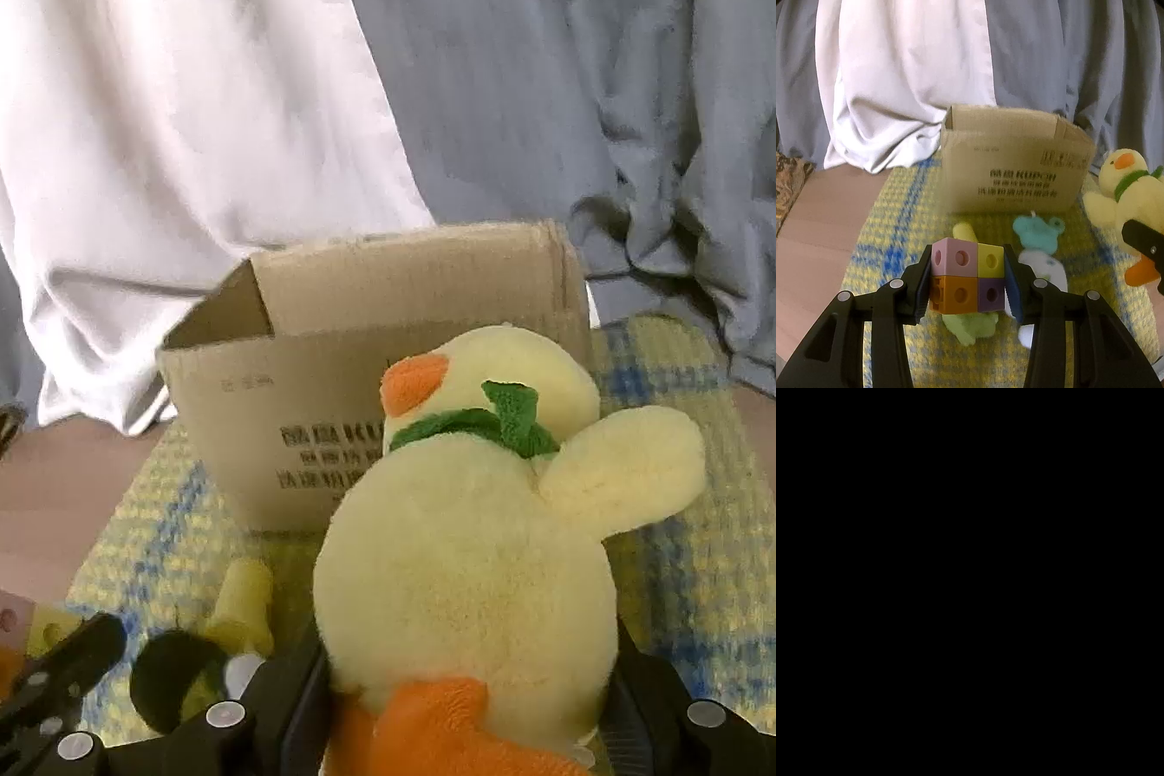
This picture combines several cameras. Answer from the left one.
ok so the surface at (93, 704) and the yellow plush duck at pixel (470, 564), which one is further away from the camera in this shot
The surface at (93, 704).
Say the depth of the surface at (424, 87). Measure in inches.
14.8in.
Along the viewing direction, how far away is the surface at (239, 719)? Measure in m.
0.068m.
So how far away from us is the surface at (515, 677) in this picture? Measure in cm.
7.4cm.
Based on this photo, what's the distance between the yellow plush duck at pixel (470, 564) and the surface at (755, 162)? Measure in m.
0.352m.
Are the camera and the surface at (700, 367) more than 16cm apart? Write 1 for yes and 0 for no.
1
